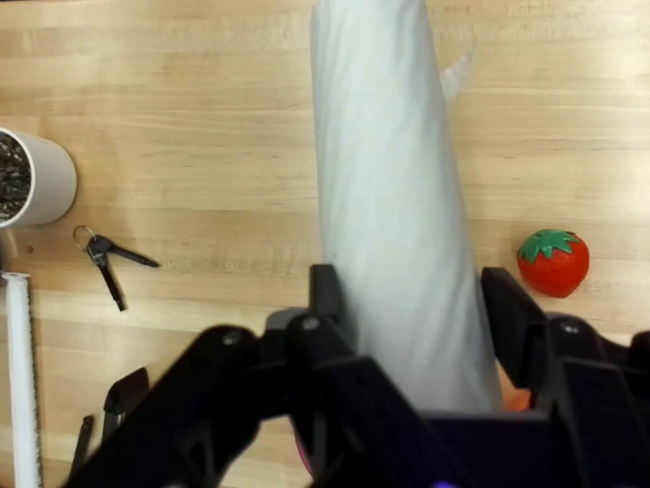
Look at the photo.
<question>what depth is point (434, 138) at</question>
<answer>16.5 cm.</answer>
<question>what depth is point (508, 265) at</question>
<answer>37.7 cm.</answer>
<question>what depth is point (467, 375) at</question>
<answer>13.8 cm.</answer>
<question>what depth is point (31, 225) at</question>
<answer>42.6 cm.</answer>
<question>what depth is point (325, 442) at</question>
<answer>10.2 cm.</answer>
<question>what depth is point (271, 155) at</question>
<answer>40.5 cm.</answer>
